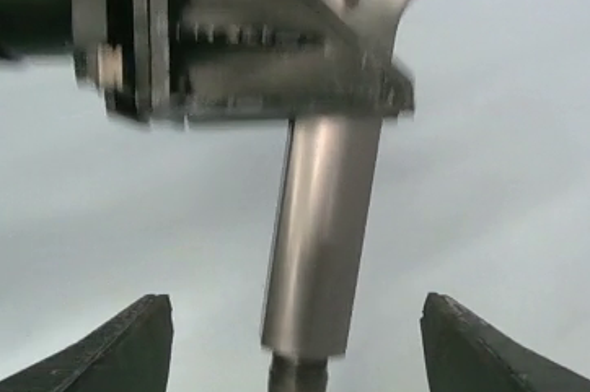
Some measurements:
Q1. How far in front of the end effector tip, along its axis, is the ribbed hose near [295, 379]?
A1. 2.0 centimetres

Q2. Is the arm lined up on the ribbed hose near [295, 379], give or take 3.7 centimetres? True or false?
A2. false

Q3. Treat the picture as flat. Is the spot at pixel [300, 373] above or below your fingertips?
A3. below

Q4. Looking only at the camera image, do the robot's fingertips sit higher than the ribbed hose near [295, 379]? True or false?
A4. true

